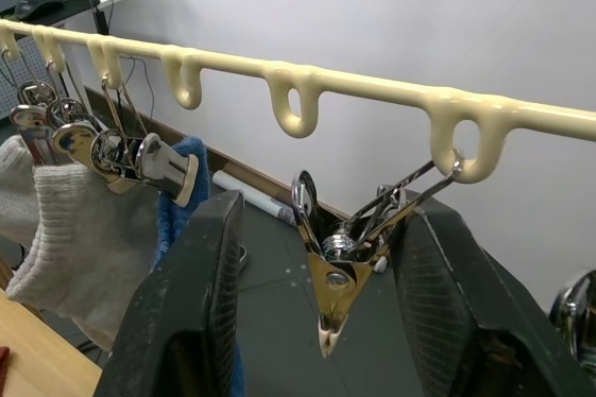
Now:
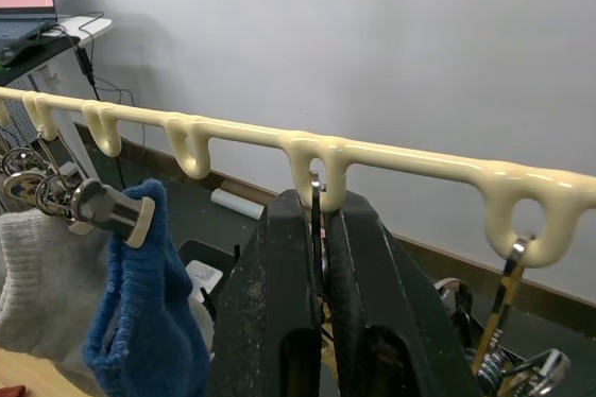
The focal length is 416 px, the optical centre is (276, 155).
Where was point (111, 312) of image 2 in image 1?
moved
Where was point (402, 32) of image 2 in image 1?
[429, 34]
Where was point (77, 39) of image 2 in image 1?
[96, 1]
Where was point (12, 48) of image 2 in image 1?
[30, 2]
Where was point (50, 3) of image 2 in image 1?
out of view
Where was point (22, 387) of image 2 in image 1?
[6, 349]
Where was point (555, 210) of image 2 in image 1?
on the gripper
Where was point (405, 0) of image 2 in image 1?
[437, 1]
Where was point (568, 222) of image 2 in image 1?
on the gripper
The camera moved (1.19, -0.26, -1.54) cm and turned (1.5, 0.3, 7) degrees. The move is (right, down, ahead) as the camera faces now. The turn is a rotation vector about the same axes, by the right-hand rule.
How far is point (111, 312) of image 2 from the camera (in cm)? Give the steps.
In image 1: it moved, so can't triangulate
Depth ≈ 14.1 cm
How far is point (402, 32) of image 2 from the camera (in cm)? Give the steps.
In image 1: (429, 34)
Lens distortion: small
Corrected for the turn = (429, 34) rotated by (-1.5, -0.3, -7) degrees = (410, 29)
Disparity in x = 410 - 402 = 8 px, too small to triangulate
Depth ≈ 81.7 cm
